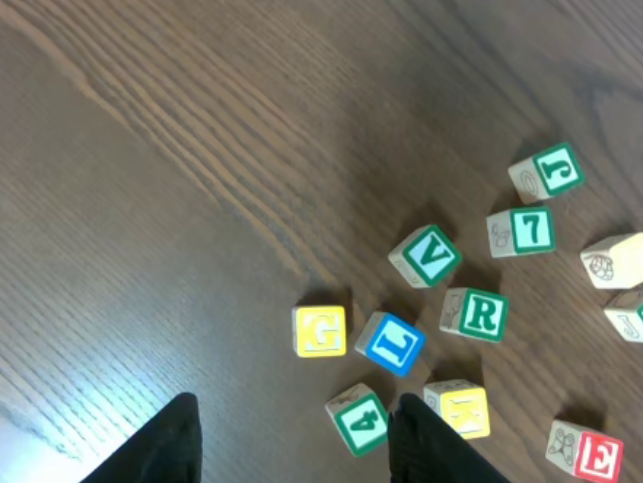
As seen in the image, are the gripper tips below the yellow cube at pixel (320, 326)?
Yes.
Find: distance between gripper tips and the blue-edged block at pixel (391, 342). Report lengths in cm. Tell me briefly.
Approximately 21 centimetres.
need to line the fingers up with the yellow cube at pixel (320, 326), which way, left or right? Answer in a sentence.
I'd say right.
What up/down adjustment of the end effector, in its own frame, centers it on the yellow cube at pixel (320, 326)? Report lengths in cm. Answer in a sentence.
The up/down move of the end effector in its own frame that lines it up with the yellow cube at pixel (320, 326) is 10 centimetres down.
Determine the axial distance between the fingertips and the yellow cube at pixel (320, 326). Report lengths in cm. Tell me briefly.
17 centimetres ahead.
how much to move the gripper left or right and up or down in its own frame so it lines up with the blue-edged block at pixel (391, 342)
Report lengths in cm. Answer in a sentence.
Move the gripper 6 centimetres right and 11 centimetres down.
